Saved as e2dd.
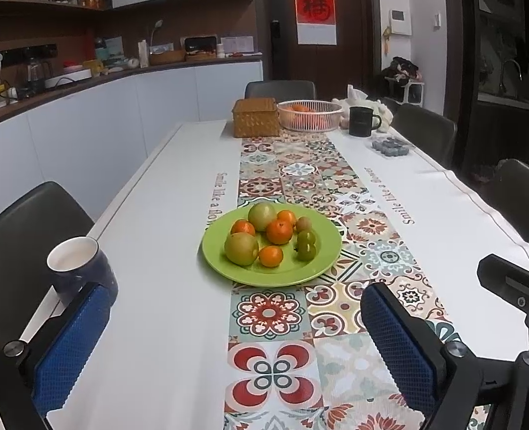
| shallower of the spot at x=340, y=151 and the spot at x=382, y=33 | the spot at x=340, y=151 |
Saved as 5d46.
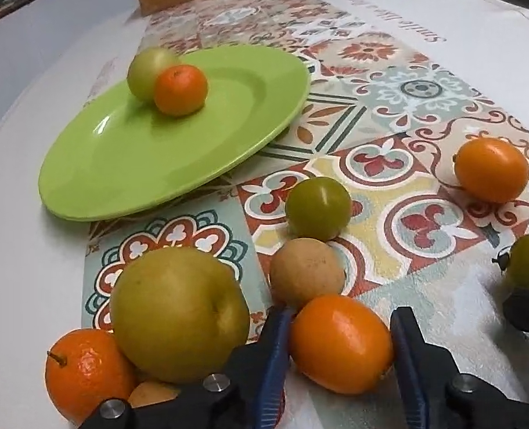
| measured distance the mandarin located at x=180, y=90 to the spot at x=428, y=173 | 17.9cm |
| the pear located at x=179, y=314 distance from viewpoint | 10.4cm |
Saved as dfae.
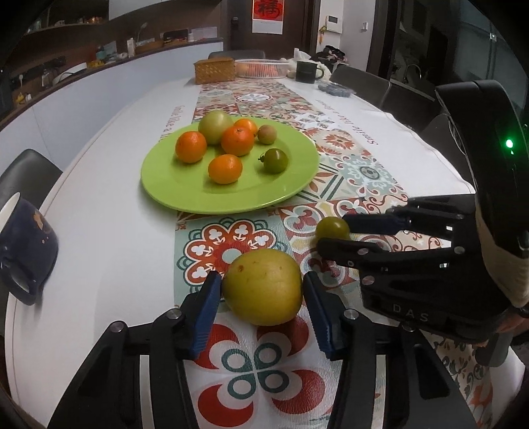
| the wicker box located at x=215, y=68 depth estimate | 59.9cm |
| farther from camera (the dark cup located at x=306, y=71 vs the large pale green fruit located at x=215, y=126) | the dark cup |
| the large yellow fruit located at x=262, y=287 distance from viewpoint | 10.1cm |
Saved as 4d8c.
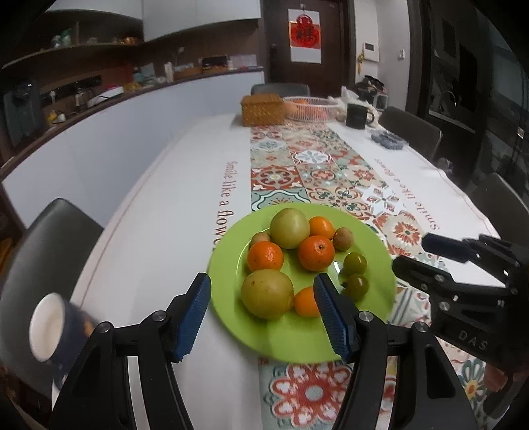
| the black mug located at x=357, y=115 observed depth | 64.5cm |
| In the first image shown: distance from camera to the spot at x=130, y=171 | 182.9cm |
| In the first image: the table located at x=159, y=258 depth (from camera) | 48.0cm |
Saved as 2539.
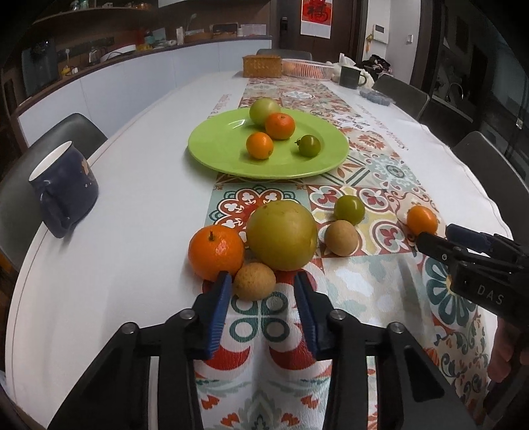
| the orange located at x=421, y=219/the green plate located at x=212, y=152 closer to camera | the orange |
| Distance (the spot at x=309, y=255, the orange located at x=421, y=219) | 13.2cm |
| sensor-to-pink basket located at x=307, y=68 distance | 65.5cm |
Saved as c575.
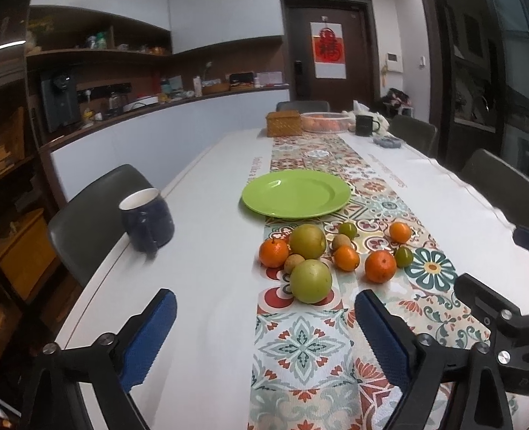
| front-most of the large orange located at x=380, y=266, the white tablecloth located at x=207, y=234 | the large orange |
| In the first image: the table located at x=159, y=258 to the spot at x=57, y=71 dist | 181.9cm |
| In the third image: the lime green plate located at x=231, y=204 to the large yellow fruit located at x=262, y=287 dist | 9.3cm |
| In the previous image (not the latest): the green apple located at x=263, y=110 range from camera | 26.7cm |
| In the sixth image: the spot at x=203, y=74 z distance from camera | 202.2cm |
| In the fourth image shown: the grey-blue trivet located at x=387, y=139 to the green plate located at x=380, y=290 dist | 57.8cm |
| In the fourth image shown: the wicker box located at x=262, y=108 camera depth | 65.3cm |
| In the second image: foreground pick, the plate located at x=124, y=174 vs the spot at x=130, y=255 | the spot at x=130, y=255 |
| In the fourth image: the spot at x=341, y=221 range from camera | 27.4cm |
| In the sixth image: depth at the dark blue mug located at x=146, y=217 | 33.8cm |
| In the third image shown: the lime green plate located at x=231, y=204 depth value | 17.6cm |
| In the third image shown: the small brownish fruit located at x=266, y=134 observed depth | 25.7cm |
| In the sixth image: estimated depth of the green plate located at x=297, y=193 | 48.9cm |
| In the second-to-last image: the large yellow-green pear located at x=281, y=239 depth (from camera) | 12.2cm |
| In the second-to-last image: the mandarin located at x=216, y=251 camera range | 12.6cm |
